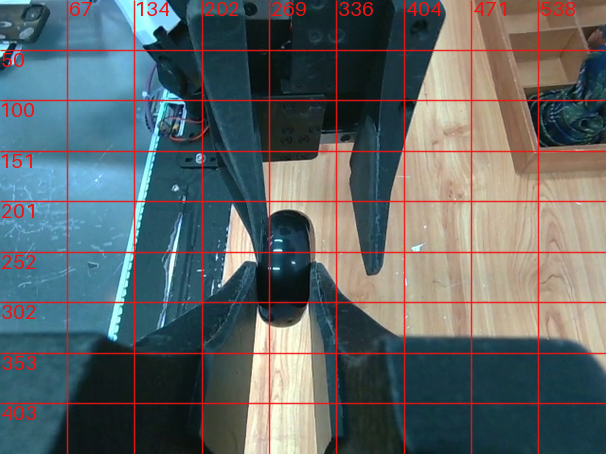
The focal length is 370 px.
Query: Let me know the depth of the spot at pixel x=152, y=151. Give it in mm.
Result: 511 mm
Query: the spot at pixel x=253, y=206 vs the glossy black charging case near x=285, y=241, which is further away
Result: the spot at pixel x=253, y=206
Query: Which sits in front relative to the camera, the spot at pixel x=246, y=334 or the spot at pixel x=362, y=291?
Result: the spot at pixel x=246, y=334
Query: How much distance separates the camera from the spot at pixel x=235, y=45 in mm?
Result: 141 mm
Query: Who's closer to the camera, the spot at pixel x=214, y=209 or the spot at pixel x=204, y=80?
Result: the spot at pixel x=204, y=80
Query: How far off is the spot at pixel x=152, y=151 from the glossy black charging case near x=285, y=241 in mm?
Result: 435 mm
